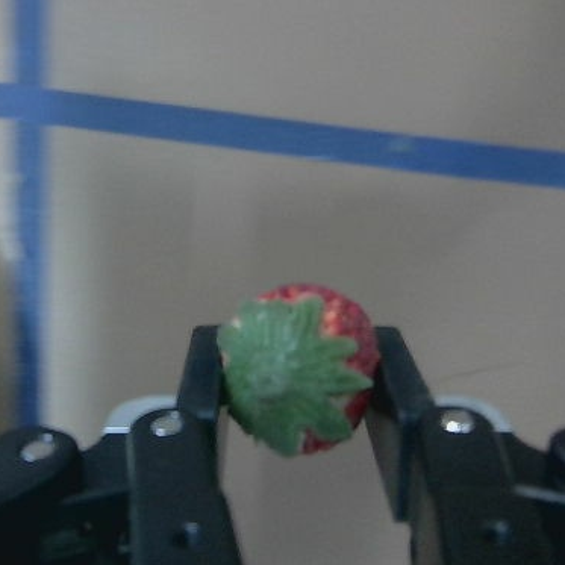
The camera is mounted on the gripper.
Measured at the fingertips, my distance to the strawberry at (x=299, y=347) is 1.0 inches.
